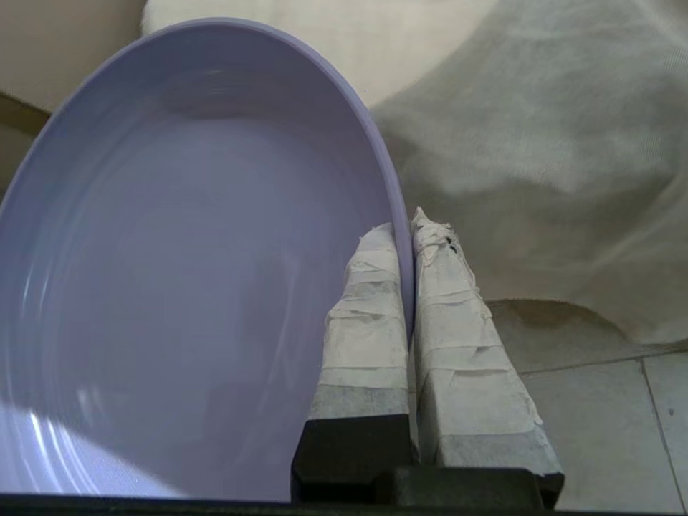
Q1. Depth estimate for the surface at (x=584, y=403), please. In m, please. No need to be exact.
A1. 0.59 m.

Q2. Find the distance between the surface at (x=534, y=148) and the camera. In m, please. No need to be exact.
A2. 0.22 m.

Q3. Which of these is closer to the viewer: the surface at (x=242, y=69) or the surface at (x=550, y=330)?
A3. The surface at (x=242, y=69).

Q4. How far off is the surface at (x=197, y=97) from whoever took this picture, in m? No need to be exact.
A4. 0.19 m.

